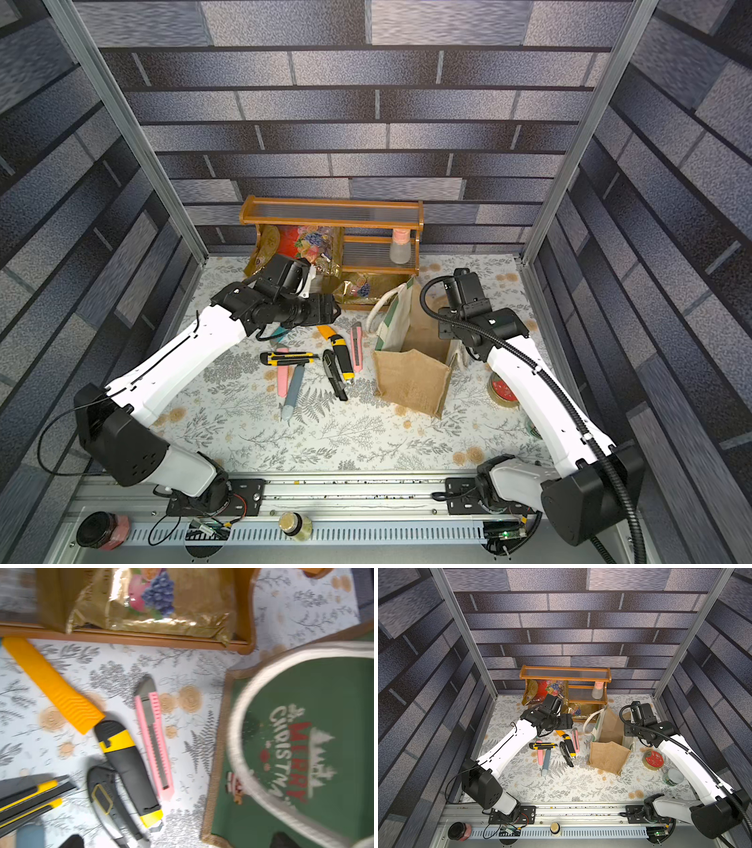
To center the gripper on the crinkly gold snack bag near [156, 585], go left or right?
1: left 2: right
1
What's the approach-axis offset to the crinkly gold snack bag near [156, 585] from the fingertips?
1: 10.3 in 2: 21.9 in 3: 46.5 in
1
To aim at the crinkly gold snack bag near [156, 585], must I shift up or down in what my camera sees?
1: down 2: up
2
